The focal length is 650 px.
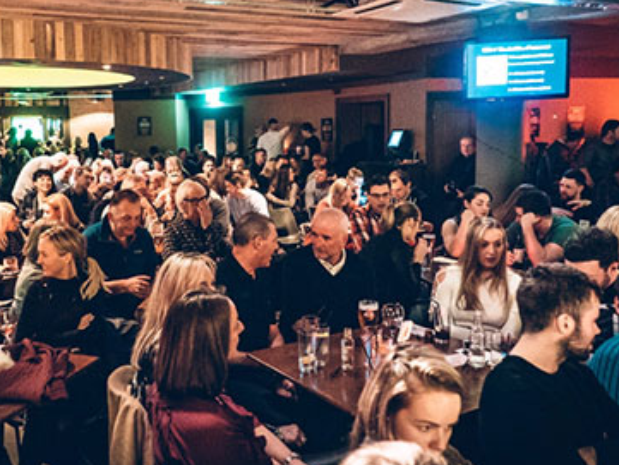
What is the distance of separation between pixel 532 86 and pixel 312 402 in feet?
17.9

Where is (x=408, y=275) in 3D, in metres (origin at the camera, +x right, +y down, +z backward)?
(0.70, 0.31, -4.80)

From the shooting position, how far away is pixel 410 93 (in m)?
12.4

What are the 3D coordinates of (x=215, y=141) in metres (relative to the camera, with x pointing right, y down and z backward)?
(-2.72, -2.61, -18.61)

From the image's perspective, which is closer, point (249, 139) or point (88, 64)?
point (88, 64)

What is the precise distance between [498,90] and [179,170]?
3991mm

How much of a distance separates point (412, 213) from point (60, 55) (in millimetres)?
3495

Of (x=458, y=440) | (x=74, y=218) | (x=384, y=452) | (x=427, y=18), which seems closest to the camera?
(x=384, y=452)

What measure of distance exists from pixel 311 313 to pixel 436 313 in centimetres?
83

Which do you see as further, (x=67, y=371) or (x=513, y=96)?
(x=513, y=96)

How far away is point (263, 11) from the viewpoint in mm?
5898

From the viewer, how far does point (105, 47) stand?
6110 mm

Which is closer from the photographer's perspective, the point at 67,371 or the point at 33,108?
the point at 67,371

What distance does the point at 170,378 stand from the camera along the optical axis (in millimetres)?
2158

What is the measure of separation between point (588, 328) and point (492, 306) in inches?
50.2

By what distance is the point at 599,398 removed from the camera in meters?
2.47

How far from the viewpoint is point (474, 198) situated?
560 cm

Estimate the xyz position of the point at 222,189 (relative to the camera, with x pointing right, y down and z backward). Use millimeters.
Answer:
(-1002, -489, -7386)

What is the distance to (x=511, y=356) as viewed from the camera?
89.4 inches

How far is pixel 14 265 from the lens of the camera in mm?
5142

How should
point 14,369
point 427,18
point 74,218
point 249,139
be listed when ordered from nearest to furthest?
1. point 14,369
2. point 74,218
3. point 427,18
4. point 249,139

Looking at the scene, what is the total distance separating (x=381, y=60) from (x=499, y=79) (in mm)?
3085

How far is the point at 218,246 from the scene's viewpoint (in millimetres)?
5480
